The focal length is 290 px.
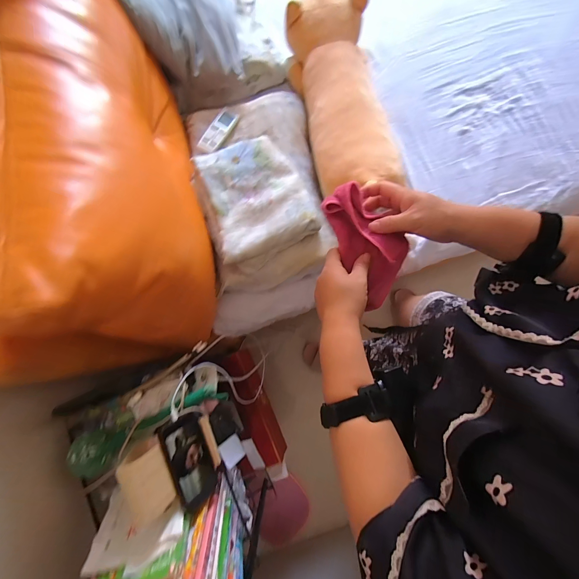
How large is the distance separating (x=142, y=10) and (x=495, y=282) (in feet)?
3.085

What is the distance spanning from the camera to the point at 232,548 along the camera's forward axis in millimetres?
518

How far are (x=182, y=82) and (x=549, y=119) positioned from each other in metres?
1.088

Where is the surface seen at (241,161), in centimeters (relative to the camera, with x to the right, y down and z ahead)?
(-12.2, -32.7, 73.5)

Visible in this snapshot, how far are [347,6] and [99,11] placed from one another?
0.644m

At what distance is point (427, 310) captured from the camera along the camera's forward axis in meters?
0.656

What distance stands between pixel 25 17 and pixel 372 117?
723mm

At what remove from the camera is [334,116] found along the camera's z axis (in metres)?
0.757

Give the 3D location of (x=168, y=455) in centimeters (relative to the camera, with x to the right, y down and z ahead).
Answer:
(-21.1, 28.8, 49.9)

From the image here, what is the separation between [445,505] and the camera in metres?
0.226

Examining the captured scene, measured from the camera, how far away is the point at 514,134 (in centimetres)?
86.9

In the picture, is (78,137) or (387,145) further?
(387,145)

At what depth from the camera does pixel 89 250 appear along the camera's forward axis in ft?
1.185

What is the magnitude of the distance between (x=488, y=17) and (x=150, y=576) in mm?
1670

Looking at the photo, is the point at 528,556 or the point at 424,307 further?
the point at 424,307

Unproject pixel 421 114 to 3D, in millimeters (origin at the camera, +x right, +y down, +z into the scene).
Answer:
(419, -557, 913)

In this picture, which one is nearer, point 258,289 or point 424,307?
point 424,307

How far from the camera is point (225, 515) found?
22.28 inches

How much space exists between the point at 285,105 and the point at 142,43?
0.372 meters

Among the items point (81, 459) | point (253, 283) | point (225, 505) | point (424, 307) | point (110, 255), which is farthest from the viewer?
point (253, 283)

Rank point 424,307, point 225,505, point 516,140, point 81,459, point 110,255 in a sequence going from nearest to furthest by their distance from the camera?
point 110,255 → point 81,459 → point 225,505 → point 424,307 → point 516,140

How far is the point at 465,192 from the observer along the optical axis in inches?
33.76

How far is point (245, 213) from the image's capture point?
70.9cm
